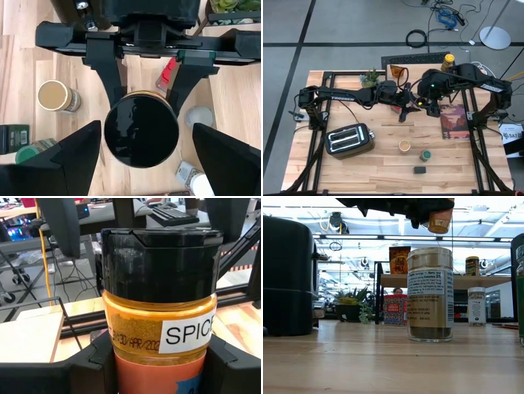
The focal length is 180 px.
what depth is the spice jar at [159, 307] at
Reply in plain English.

From the lens, the spice jar at [159, 307] is about 0.053 m away.

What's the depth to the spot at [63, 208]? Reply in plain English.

Seen from the camera, the spot at [63, 208] lies at a depth of 0.062 m.

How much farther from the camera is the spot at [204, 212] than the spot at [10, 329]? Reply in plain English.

The camera's distance to the spot at [204, 212] is greater than its distance to the spot at [10, 329] by 0.572 m.

